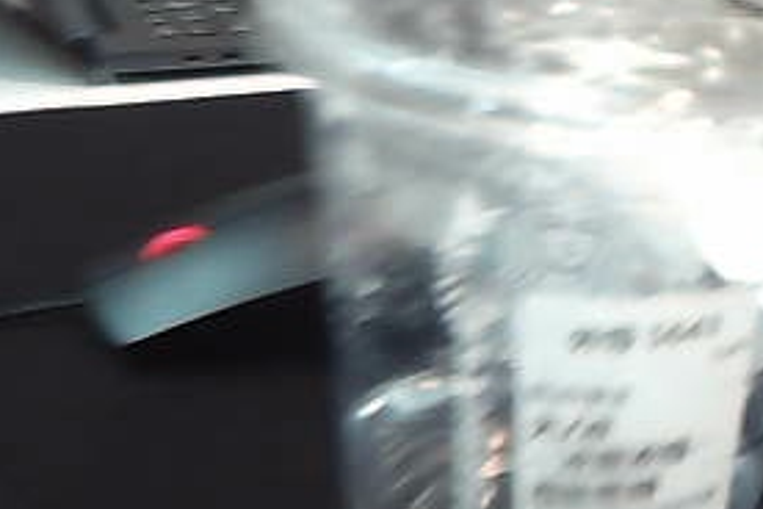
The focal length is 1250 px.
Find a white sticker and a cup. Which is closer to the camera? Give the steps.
White sticker: at (628, 385), depth: about 16.5 cm
Cup: at (604, 123), depth: about 14.2 cm
Compare the depths: 14.2 < 16.5
Answer: cup
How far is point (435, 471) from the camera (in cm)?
18.6
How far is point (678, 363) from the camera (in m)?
0.164
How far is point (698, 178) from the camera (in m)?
0.147
